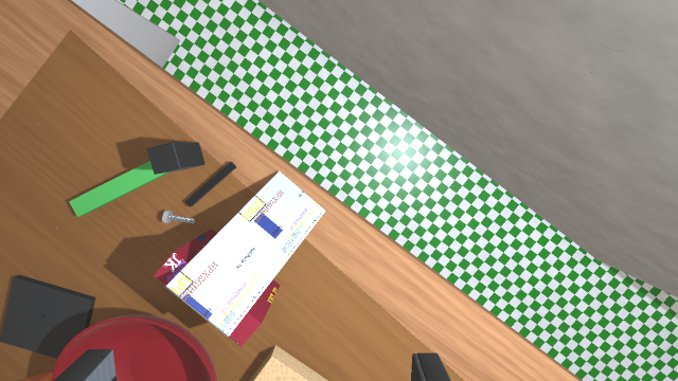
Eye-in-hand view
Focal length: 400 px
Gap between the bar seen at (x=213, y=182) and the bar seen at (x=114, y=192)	1.4 in
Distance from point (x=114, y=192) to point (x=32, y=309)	7.0 in
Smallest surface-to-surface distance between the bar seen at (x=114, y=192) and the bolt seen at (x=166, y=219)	1.4 in
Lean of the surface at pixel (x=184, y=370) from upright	89 degrees
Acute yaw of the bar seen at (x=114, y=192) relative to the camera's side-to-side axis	26 degrees
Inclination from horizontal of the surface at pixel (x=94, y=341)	58 degrees
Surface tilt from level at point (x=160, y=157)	0 degrees
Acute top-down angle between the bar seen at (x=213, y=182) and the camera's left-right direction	40 degrees
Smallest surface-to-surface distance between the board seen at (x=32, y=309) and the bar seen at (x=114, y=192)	3.7 in
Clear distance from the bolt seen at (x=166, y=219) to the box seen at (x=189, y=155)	1.9 in
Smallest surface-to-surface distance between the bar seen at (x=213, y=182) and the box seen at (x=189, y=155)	0.7 in
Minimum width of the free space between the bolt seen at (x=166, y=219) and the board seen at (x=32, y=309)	5.1 in
